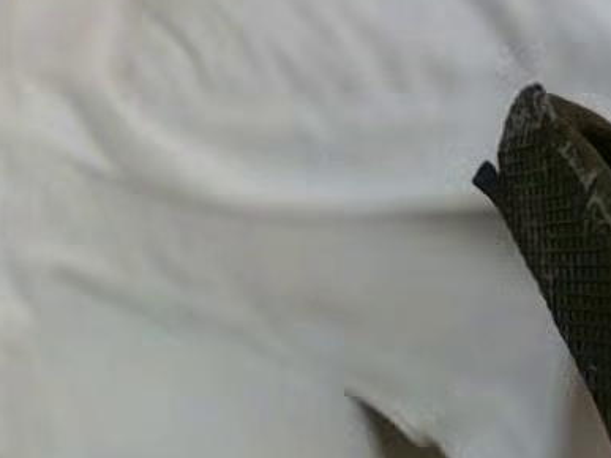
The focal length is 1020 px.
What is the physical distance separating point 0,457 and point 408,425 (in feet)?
0.748

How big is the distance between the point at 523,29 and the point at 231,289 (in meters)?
0.179

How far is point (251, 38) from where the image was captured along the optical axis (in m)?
0.463

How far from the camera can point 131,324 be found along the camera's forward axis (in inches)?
19.13

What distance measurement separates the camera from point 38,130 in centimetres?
42.5

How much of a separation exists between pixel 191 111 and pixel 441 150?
0.385 feet

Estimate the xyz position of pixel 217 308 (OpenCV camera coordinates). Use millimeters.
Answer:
(-44, 39, 511)

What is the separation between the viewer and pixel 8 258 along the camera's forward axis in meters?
0.422

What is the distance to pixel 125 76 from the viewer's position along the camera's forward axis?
0.438 metres

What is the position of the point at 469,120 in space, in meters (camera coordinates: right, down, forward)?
(0.070, -0.049, 0.489)

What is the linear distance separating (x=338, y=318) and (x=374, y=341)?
0.84 inches

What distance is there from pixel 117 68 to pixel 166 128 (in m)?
0.034

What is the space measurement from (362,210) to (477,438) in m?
0.135

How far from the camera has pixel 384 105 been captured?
482 mm

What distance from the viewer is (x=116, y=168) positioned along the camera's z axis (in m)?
0.440

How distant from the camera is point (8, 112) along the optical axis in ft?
1.380

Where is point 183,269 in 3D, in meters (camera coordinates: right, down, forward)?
(-0.057, 0.019, 0.484)

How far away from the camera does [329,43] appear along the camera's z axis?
47.5 cm
